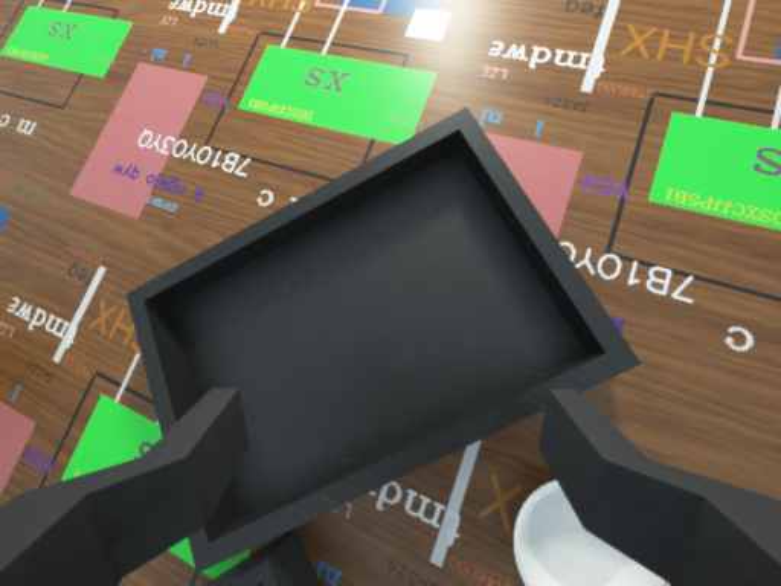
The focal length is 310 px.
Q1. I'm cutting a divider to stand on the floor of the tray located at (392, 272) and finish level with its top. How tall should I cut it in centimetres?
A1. Approx. 1.7 cm.

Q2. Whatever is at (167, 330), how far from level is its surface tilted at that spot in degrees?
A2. Approx. 90°.

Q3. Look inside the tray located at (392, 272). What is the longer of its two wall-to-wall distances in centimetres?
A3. Approx. 18.2 cm.

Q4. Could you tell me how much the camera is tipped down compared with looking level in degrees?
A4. Approx. 75°.

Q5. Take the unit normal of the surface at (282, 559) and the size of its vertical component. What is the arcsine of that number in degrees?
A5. Approx. 0°.

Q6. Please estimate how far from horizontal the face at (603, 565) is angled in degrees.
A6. Approx. 0°.

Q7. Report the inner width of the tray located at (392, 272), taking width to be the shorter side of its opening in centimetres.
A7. Approx. 11.8 cm.

